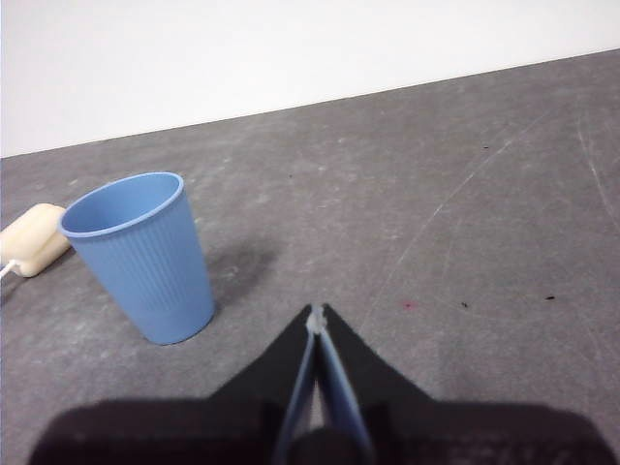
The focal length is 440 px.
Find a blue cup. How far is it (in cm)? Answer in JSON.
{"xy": [130, 228], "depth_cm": 25.6}
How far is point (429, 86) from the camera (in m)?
0.691
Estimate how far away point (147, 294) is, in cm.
28.4
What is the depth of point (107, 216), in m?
0.313
